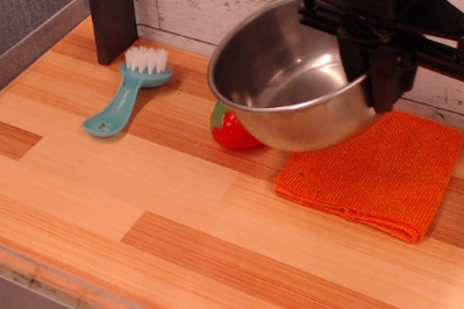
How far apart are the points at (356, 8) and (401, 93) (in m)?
0.066
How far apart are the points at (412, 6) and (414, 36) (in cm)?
1.6
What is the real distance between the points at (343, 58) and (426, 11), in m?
0.054
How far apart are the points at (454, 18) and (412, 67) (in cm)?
5.3
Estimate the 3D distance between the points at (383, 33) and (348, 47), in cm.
1.9
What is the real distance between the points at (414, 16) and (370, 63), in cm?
5.0
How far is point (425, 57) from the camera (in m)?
0.352
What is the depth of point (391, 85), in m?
0.370
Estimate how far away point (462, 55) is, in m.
0.339
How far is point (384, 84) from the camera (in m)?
0.373
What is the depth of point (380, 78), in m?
0.371
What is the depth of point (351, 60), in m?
0.377
